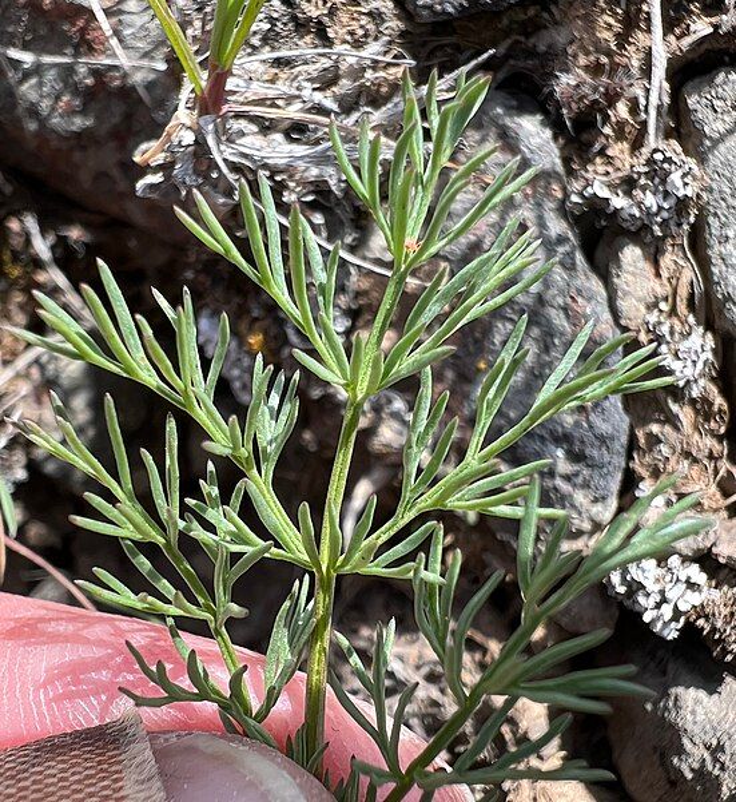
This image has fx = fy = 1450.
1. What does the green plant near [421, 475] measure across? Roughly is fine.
~6 cm
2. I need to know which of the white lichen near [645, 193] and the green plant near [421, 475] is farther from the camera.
the white lichen
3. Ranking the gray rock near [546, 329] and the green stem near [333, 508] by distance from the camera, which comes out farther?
the gray rock
